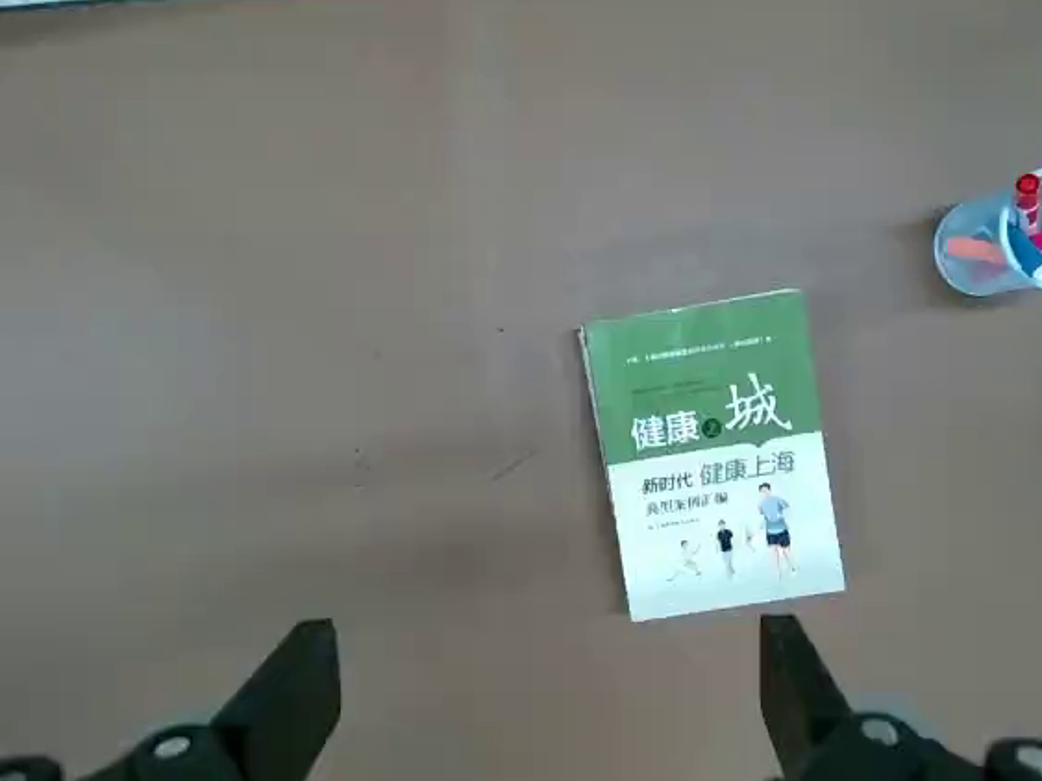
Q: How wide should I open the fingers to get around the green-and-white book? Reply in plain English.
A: 6.8 inches wide.
